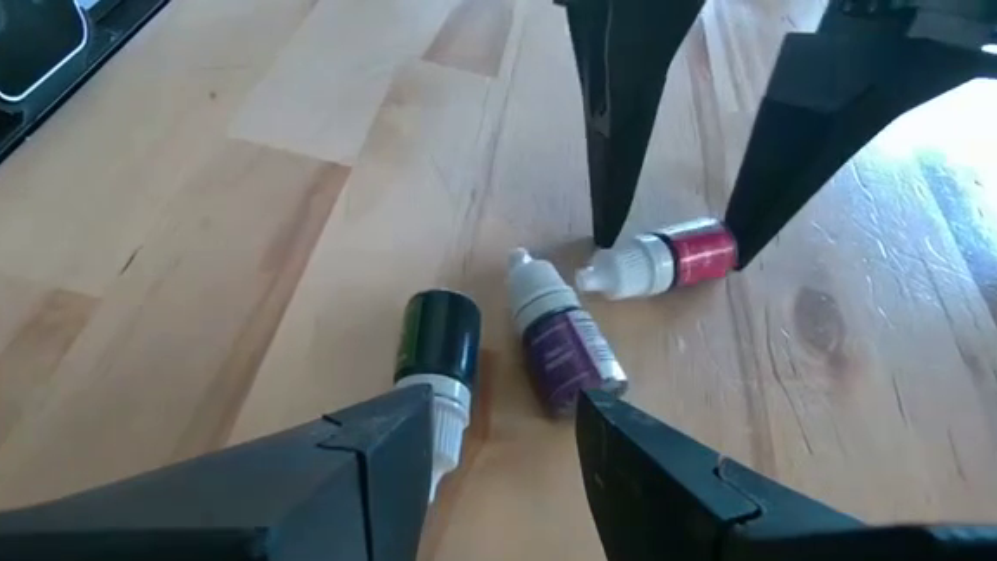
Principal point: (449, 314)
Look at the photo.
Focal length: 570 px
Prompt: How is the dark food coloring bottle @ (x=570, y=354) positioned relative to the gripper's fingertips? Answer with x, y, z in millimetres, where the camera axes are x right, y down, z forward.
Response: 17, -9, 29

